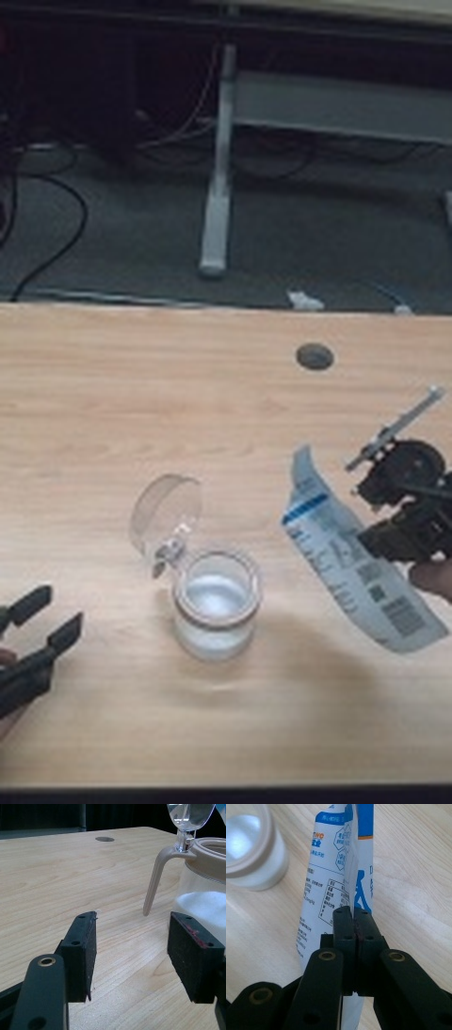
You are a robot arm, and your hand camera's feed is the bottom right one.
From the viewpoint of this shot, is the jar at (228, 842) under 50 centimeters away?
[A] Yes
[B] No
A
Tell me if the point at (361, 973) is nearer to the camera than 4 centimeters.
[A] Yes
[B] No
B
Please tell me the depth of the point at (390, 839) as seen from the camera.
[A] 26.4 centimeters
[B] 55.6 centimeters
A
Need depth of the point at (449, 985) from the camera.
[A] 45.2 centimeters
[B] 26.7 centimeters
B
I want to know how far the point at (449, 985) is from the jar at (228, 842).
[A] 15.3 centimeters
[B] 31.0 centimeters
B
